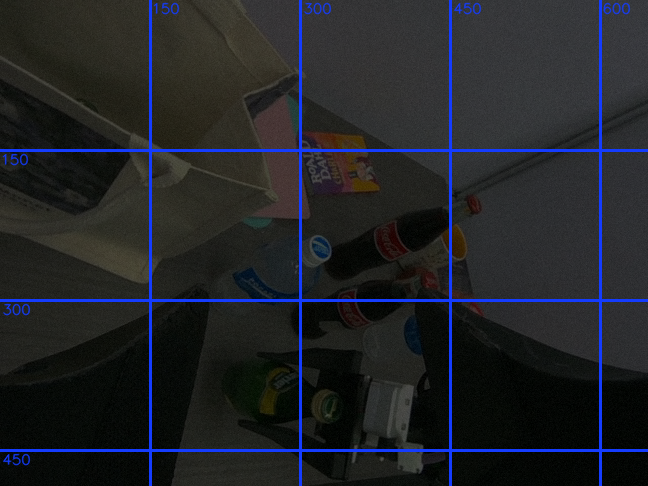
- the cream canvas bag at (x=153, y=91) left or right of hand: Left
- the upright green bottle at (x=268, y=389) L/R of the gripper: Left
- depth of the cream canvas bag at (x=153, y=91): 389 millimetres
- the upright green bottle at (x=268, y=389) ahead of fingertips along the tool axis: 66 millimetres
